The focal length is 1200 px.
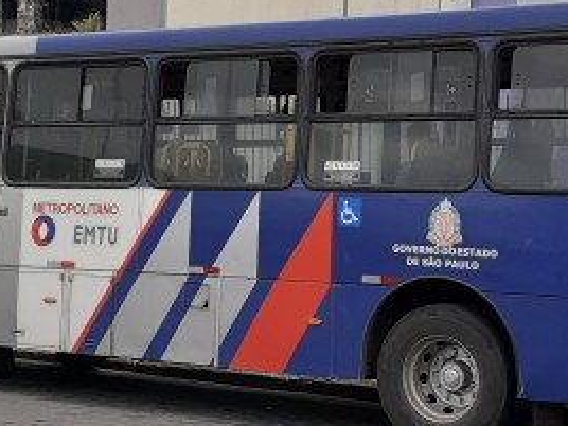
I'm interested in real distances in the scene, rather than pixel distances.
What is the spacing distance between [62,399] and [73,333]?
71 centimetres

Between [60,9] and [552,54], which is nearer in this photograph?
[552,54]

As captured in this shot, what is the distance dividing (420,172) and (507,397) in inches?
68.3

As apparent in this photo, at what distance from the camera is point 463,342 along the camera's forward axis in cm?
851

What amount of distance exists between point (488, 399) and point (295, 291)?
1.82 m

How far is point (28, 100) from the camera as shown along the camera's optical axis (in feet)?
36.5

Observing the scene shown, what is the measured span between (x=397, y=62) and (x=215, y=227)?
2.07m

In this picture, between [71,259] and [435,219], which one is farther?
[71,259]

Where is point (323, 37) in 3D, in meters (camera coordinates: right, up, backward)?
(0.30, 1.36, -9.29)

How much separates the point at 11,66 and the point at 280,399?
3939mm

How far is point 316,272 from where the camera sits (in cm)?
928

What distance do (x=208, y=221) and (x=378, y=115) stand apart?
5.80 feet

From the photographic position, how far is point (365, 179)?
904cm

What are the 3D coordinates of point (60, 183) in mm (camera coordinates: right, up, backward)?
(-1959, 268, -10881)

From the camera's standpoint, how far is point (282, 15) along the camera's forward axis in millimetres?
30417

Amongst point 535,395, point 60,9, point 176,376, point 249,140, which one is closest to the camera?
point 535,395

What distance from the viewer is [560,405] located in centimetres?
850

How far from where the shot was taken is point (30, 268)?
438 inches

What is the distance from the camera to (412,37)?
889 centimetres

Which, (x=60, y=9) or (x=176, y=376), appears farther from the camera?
(x=60, y=9)

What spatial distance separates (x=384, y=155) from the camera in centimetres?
895

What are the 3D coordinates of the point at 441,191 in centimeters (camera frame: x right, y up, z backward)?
(114, 15, -866)

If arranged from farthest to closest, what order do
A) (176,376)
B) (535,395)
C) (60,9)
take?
(60,9) → (176,376) → (535,395)
